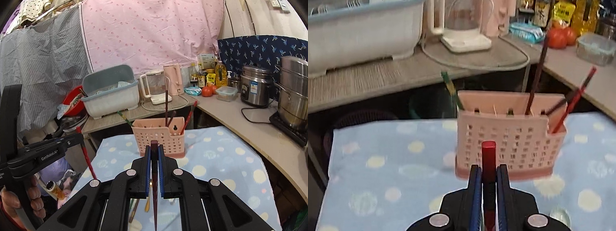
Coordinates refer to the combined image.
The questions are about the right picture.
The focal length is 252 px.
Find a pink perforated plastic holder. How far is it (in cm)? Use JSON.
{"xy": [509, 143], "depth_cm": 39.9}
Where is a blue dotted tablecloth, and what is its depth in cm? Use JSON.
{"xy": [390, 168], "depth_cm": 43.7}
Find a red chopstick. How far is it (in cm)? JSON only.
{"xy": [488, 163], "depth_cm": 11.8}
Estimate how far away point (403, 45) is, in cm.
65.5
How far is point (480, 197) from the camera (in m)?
0.098
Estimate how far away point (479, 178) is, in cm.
11.2
